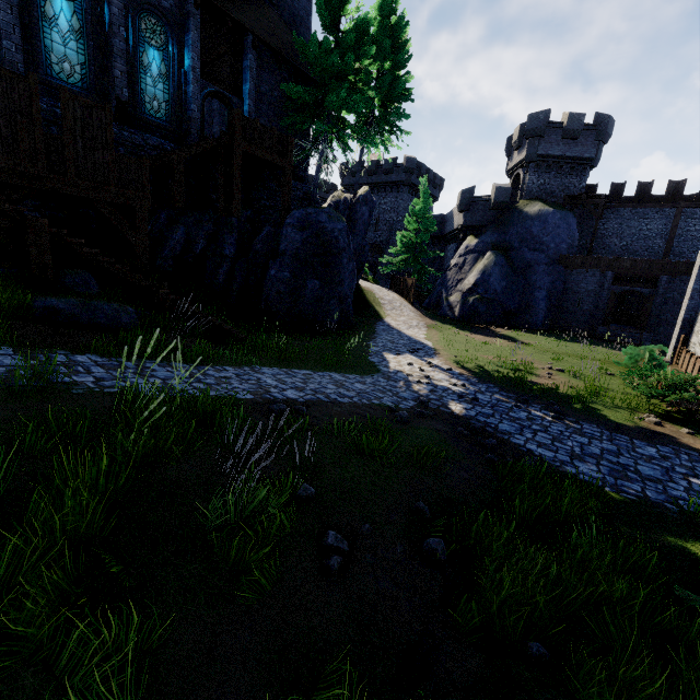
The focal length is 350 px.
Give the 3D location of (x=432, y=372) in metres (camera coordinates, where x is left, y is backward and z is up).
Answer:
(-3.07, -13.02, -0.83)

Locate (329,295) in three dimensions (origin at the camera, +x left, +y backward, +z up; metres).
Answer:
(1.08, -18.67, 2.89)

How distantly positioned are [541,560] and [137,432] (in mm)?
4915

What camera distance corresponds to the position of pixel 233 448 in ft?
15.7

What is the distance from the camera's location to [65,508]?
3.15 meters

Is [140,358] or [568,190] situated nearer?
[140,358]

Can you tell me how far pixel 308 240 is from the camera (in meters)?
17.2

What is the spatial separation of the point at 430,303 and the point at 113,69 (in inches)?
1117

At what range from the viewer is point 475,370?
1392 cm

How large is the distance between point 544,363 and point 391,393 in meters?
10.1

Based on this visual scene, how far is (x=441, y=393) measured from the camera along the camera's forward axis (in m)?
10.8

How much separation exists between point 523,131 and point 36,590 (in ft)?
132

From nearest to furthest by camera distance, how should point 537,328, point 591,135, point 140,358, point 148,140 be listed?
point 140,358
point 148,140
point 537,328
point 591,135

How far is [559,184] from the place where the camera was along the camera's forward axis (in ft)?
100

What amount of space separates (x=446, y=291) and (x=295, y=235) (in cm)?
1822

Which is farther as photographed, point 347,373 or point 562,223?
point 562,223

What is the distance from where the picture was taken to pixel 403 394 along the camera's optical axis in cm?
1023

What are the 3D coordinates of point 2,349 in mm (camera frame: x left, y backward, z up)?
(5829, -5875, 9)

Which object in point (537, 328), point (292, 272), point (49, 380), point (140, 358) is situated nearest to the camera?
point (49, 380)

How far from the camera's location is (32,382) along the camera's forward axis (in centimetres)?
469

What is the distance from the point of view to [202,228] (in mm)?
15062

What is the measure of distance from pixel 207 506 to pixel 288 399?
3.47m

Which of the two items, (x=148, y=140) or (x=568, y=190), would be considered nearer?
(x=148, y=140)
